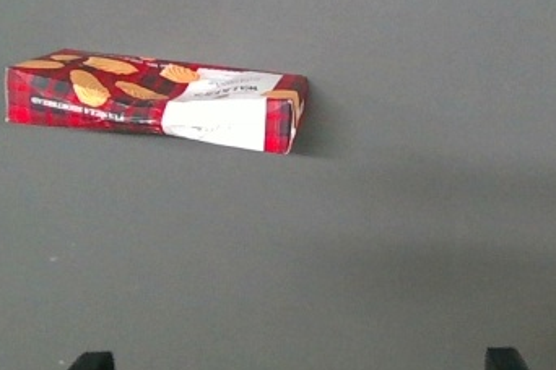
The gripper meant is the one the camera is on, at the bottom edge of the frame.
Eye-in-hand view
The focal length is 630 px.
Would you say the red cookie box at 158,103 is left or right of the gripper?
Left.
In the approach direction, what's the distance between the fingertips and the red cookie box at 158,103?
299 mm.
